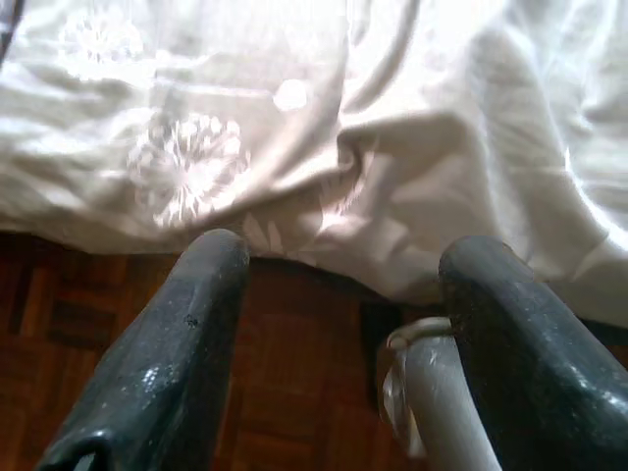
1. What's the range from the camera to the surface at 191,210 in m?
~0.278 m
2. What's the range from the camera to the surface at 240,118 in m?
~0.266 m
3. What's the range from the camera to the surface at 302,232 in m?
~0.281 m
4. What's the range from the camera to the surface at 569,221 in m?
~0.250 m
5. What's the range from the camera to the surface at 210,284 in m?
~0.072 m
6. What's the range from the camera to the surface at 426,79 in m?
~0.246 m
